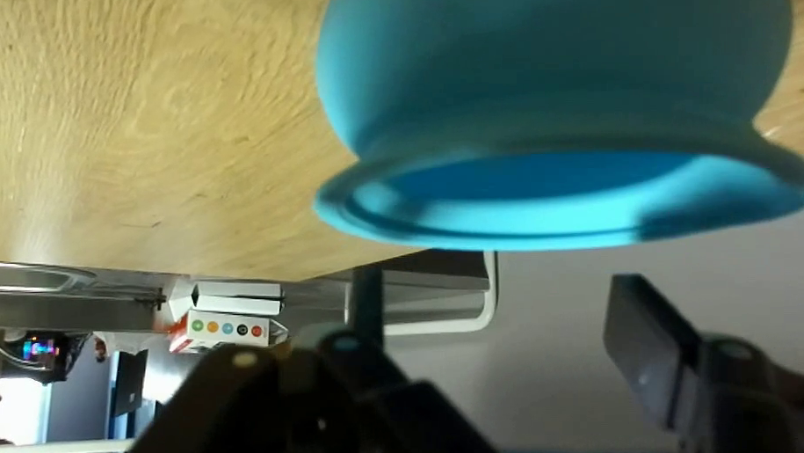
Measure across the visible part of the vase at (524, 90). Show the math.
Actual span ≈ 8.8 cm
Edges: (317, 90), (773, 90)
Span in the image = 773 - 317 = 456 px
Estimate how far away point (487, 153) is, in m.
0.10
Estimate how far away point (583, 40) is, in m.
0.10
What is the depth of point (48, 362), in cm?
403.3
